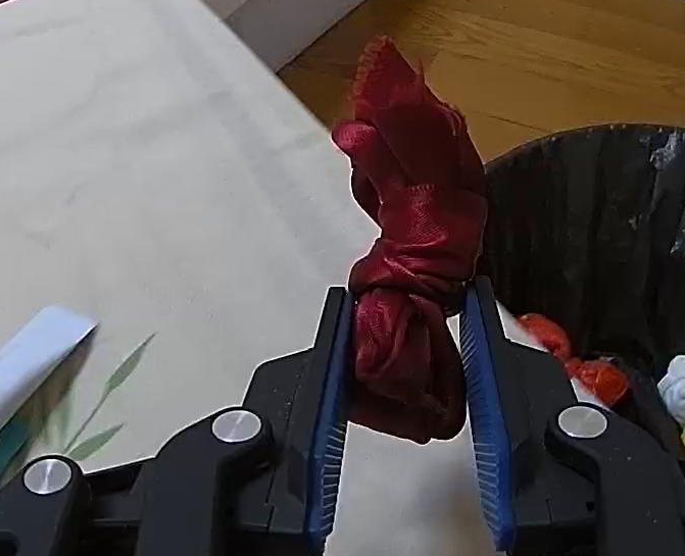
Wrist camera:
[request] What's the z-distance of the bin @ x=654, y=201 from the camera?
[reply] 33.3 centimeters
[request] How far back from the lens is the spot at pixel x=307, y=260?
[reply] 20.2 centimeters
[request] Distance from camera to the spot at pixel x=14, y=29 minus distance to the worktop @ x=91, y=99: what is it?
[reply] 4.6 centimeters
